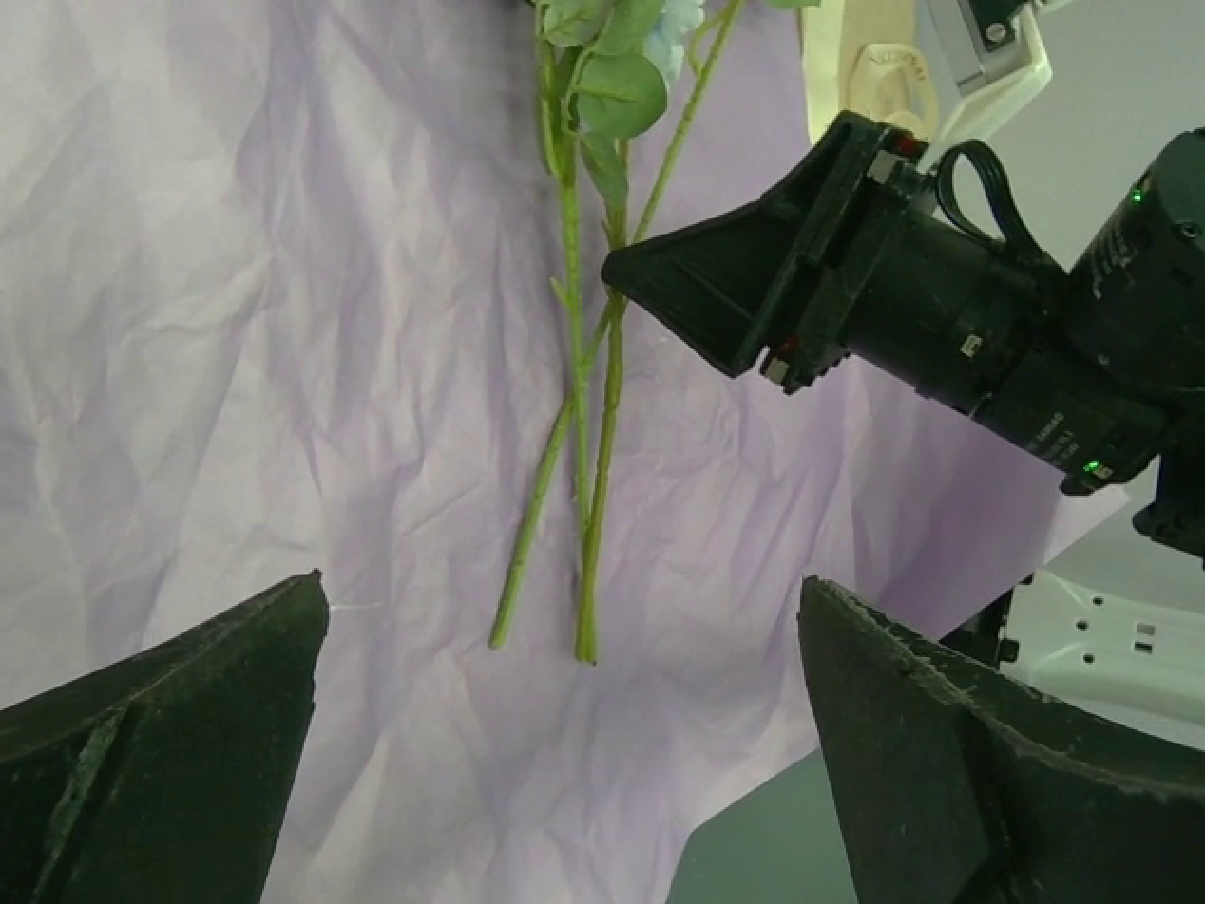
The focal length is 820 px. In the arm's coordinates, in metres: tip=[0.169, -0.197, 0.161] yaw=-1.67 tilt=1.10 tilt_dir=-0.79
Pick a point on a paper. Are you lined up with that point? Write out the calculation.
Paper: pixel (175, 354)
Spot straight below the gripper: (182, 509)
Error right in the image ≈ -0.002 m
Error up in the image ≈ 0.045 m
Image right, in the arm's axes = (cos(yaw), sin(yaw)) = (cos(-1.67), sin(-1.67)) = (-0.099, -0.995)
Image up, in the arm's axes = (-sin(yaw), cos(yaw)) = (0.995, -0.099)
Move = error right × image right + error up × image up = -0.002 × (-0.099, -0.995) + 0.045 × (0.995, -0.099) = (0.045, -0.002) m
Target = tip + move = (0.169, -0.197) + (0.045, -0.002) = (0.214, -0.199) m
Length of the move = √(0.045² + (-0.002)²) = 0.045 m
Lined up (within 0.02 m)? 0.045 ≥ 0.02, so no
